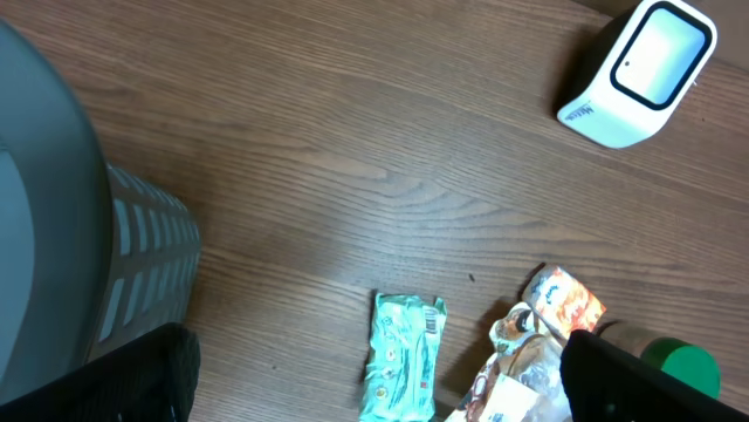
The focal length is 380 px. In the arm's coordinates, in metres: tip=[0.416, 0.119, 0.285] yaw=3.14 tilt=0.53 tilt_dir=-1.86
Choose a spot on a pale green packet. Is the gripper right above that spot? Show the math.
Pale green packet: at (406, 320)
Spot straight below the gripper: (326, 260)
Offset right in the image: about 0.077 m
Offset up in the image: about -0.056 m
Image right, in the arm's axes = (cos(yaw), sin(yaw)) = (cos(3.14), sin(3.14)) = (-1.000, 0.002)
Image up, in the arm's axes = (-sin(yaw), cos(yaw)) = (-0.002, -1.000)
Move = offset right * image right + offset up * image up = 0.077 * (-1.000, 0.002) + (-0.056) * (-0.002, -1.000) = (-0.077, 0.056) m
Goal = tip + move = (0.416, 0.119) + (-0.077, 0.056) = (0.339, 0.175) m
Length of the move = sqrt((-0.077)^2 + 0.056^2) = 0.095 m
Lined up (within 0.02 m)? 0.095 >= 0.02, so no
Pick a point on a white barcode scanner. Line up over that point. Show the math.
White barcode scanner: at (653, 46)
Spot straight below the gripper: (326, 260)
Offset right in the image: about 0.302 m
Offset up in the image: about 0.208 m
Image right, in the arm's axes = (cos(yaw), sin(yaw)) = (cos(3.14), sin(3.14)) = (-1.000, 0.002)
Image up, in the arm's axes = (-sin(yaw), cos(yaw)) = (-0.002, -1.000)
Move = offset right * image right + offset up * image up = 0.302 * (-1.000, 0.002) + 0.208 * (-0.002, -1.000) = (-0.302, -0.207) m
Goal = tip + move = (0.416, 0.119) + (-0.302, -0.207) = (0.114, -0.088) m
Length of the move = sqrt((-0.302)^2 + (-0.207)^2) = 0.366 m
Lined up before moving (within 0.02 m)? 0.366 >= 0.02, so no
